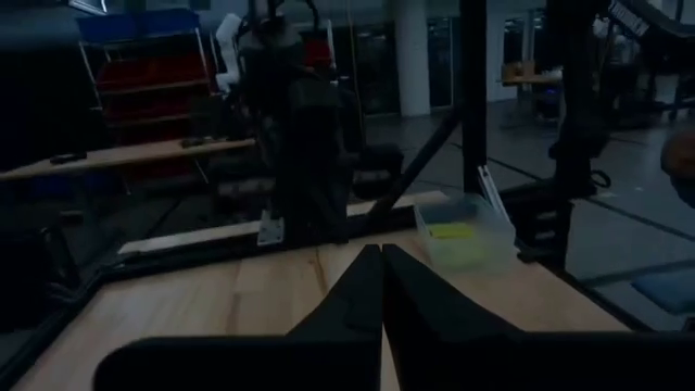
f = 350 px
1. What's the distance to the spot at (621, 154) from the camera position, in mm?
3682 mm
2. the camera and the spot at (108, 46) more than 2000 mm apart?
yes
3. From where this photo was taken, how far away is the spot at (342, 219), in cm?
30.5 cm
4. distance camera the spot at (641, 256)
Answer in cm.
194.6 cm
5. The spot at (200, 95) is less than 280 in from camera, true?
yes
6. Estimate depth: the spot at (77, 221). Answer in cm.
320.0 cm
